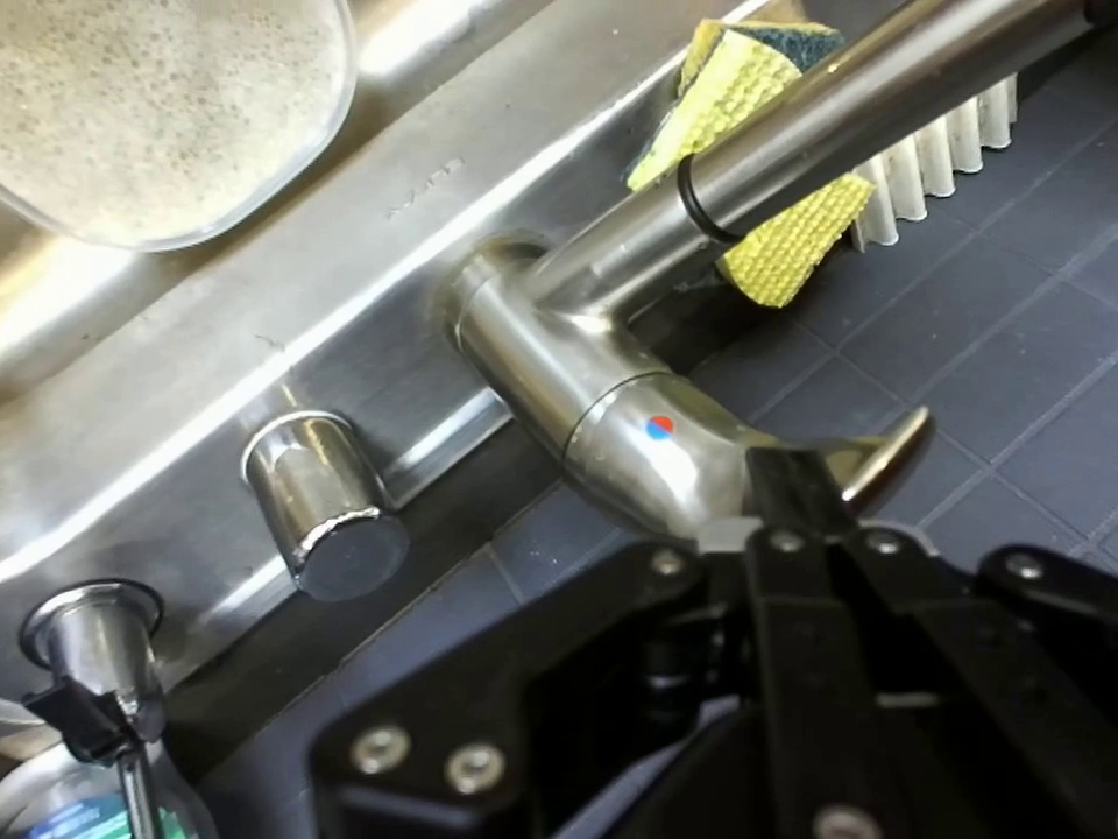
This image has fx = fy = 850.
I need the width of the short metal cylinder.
about 4.2 cm
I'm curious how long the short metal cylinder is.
about 7.9 cm
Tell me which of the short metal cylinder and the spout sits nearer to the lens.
the spout
